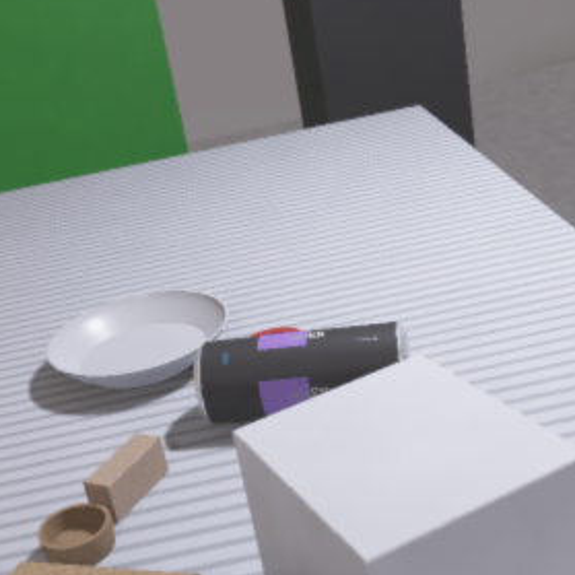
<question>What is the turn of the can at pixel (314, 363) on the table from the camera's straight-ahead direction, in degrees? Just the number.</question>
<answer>80</answer>
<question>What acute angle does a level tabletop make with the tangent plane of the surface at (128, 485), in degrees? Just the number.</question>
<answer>89</answer>
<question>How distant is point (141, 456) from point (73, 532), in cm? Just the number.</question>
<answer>6</answer>
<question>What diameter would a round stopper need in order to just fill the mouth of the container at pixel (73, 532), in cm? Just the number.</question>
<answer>4</answer>
